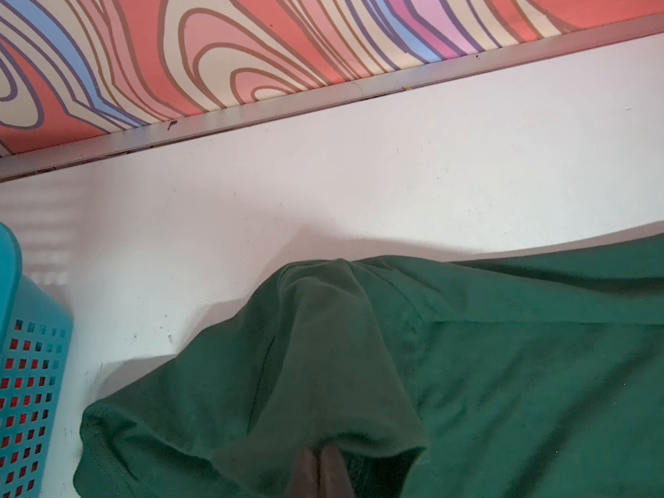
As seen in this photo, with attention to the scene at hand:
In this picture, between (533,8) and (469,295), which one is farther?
(533,8)

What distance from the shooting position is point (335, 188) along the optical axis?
323 mm

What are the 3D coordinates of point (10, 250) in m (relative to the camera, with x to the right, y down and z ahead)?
(-0.177, 0.001, 0.196)

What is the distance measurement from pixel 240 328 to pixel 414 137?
8.33 inches

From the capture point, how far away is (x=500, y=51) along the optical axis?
1.237 ft

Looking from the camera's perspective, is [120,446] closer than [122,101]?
Yes

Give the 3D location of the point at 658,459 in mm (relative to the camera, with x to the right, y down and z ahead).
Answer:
(218, 132, 260)

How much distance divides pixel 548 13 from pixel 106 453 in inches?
19.55

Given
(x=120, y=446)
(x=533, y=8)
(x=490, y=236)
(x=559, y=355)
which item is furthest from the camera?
(x=533, y=8)

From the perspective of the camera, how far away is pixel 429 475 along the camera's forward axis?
0.256 m

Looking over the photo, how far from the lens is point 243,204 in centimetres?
31.9

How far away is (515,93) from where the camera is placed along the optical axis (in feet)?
1.138

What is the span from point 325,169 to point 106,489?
10.78 inches

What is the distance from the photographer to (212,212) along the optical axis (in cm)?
31.7

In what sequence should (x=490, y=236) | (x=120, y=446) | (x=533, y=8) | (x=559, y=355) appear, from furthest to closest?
(x=533, y=8), (x=490, y=236), (x=559, y=355), (x=120, y=446)

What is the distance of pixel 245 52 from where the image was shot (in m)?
0.322

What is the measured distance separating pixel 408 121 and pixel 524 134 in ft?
0.324

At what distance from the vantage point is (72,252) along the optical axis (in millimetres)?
308

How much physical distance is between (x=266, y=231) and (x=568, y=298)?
0.231 m

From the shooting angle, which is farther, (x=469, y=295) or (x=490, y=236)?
(x=490, y=236)

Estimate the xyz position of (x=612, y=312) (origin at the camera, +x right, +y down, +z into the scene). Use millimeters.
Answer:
(199, 43, 278)

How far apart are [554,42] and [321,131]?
9.49 inches

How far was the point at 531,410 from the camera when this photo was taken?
0.880 ft
